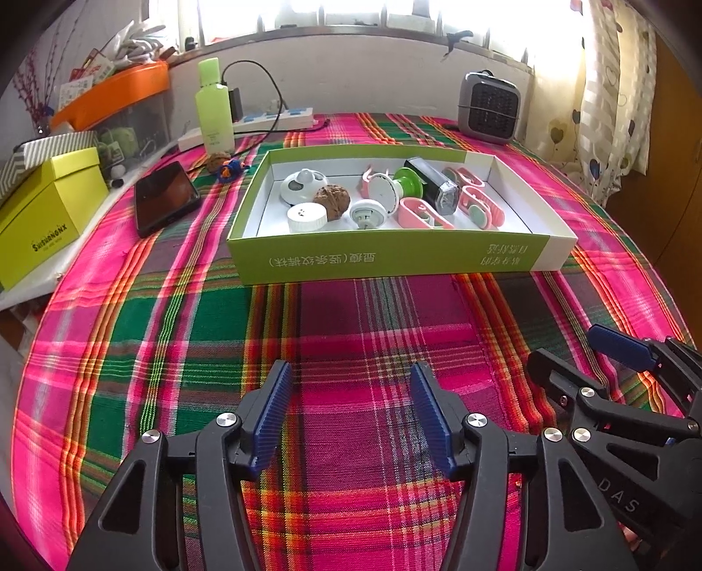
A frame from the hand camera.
closer one? the plaid tablecloth seen at (184, 316) / the green bottle seen at (214, 107) plaid tablecloth
farther from camera: the green-and-white spool seen at (397, 187) or the dark phone seen at (165, 197)? dark phone
Give an estimate of the distance between the green-and-white spool seen at (397, 187) and the walnut seen at (333, 200). Measure in centimeters. A rough figure will do. Leave out the unit. 5
Now determine: the white power strip seen at (267, 123) or the walnut seen at (333, 200), which is farther from the camera? white power strip
If you measured from the camera, would the surface at (343, 467) or the surface at (422, 160) be closer? surface at (343, 467)
dist the dark phone seen at (165, 197) to the green bottle seen at (214, 107), in centimeters? A rough figure will do. Leave out the unit. 15
How far into the scene is the surface at (278, 320), counting from the camera, in centimeters? A rough figure will do. Leave out the unit. 14
The surface at (488, 121) or the surface at (274, 256), which one's closer? surface at (274, 256)
